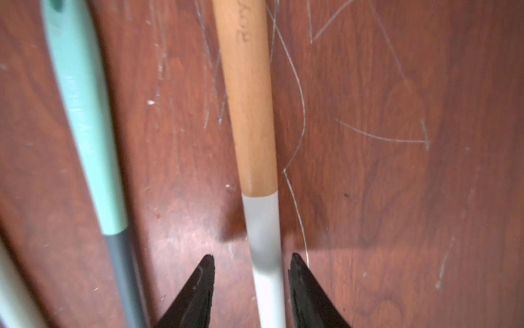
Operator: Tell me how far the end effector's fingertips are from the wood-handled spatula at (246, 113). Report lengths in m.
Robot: 0.07 m
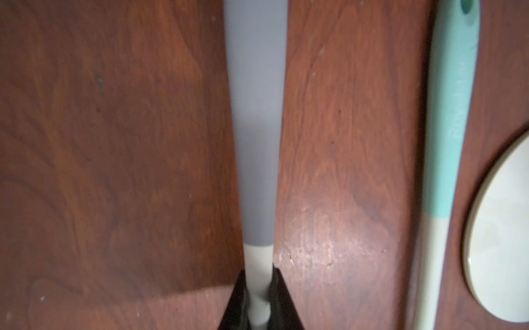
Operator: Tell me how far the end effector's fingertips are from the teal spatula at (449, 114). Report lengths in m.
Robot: 0.12 m
